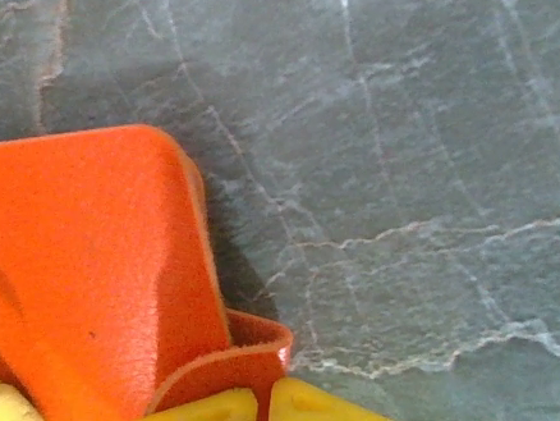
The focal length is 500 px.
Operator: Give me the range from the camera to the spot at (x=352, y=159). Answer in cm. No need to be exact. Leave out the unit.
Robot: 8
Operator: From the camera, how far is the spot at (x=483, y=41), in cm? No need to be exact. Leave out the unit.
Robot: 7
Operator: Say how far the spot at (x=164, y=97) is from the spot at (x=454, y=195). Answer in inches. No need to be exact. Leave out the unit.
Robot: 2
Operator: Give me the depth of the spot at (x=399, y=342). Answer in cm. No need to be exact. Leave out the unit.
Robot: 8
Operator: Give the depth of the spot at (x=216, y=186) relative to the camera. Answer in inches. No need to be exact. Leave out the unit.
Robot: 3
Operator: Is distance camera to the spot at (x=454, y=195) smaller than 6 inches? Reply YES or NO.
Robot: YES.
